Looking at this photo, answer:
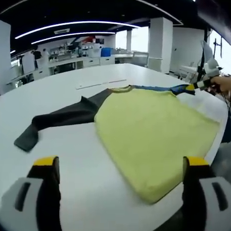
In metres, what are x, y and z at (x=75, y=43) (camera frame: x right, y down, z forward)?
(-2.334, -4.021, 4.728)

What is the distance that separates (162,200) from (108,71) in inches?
34.08

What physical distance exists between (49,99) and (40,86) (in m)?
0.334

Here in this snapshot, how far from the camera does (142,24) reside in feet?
13.720

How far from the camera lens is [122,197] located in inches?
5.33

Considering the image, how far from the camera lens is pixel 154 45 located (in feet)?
11.689

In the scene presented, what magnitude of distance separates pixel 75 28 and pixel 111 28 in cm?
244.7

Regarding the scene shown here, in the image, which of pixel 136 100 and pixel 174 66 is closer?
pixel 136 100

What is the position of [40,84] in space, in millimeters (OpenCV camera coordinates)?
(-593, -238, 667)

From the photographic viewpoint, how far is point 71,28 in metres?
4.143

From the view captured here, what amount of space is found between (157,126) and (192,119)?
0.145 meters

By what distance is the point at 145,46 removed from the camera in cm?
466.5

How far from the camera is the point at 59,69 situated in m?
2.717

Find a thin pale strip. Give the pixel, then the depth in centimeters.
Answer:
[100, 84], 55.3 centimeters

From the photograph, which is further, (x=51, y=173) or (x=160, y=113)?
(x=160, y=113)

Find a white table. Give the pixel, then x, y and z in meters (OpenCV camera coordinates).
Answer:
(75, 196), at (-0.070, 0.137, 0.133)

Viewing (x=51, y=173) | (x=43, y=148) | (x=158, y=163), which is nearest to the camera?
(x=51, y=173)

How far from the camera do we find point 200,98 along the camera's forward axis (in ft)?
1.421

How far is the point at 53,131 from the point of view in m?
0.264
